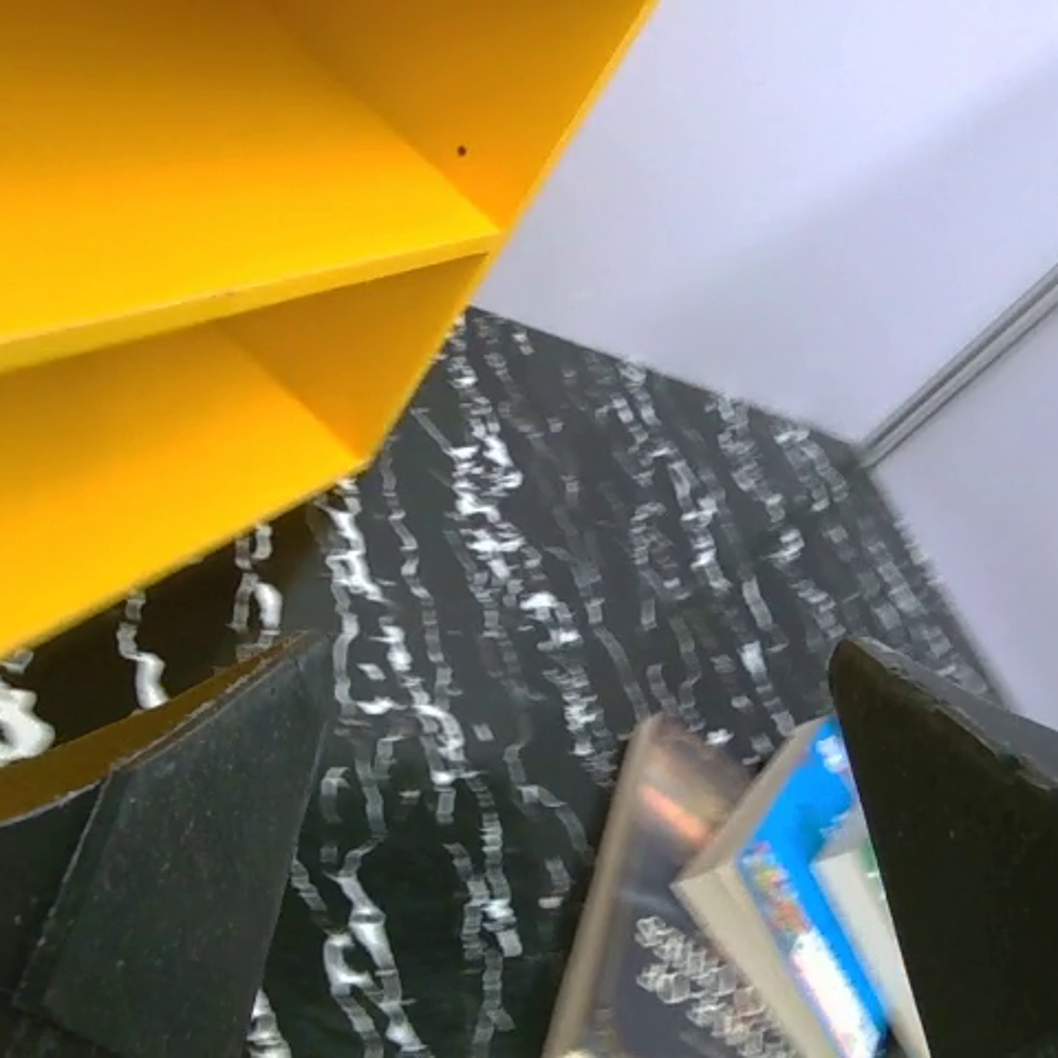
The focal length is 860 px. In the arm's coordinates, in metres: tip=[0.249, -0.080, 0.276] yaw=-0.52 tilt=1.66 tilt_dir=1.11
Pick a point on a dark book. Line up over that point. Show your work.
Dark book: pixel (662, 904)
Going straight down, the gripper lands at: (171, 1048)
Error right in the image: about 0.208 m
Error up in the image: about 0.096 m
Image right, in the arm's axes = (cos(yaw), sin(yaw)) = (cos(-0.52), sin(-0.52)) = (0.868, -0.497)
Image up, in the arm's axes = (-sin(yaw), cos(yaw)) = (0.497, 0.868)
Move = error right * image right + error up * image up = 0.208 * (0.868, -0.497) + 0.096 * (0.497, 0.868) = (0.228, -0.020) m
Goal = tip + move = (0.249, -0.080) + (0.228, -0.020) = (0.477, -0.100) m
Distance to move = sqrt(0.228^2 + (-0.020)^2) = 0.229 m
Already lined up (within 0.02 m)? 0.229 >= 0.02, so no
